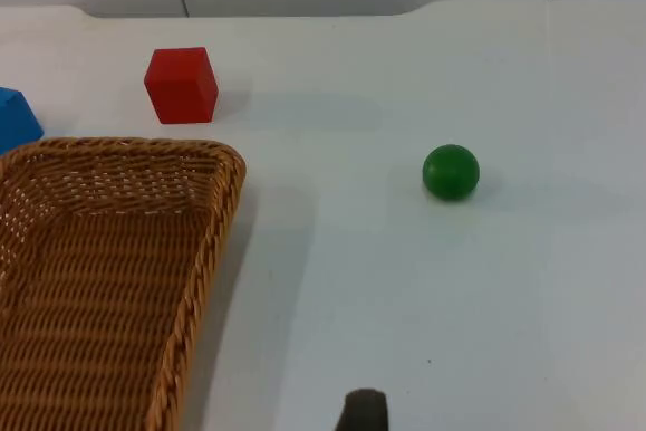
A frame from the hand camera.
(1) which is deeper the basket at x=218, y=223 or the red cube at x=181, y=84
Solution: Between the basket at x=218, y=223 and the red cube at x=181, y=84, the more distant from the lens is the red cube.
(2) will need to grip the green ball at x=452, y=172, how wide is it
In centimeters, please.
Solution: The green ball at x=452, y=172 has a width of 4.4 cm.
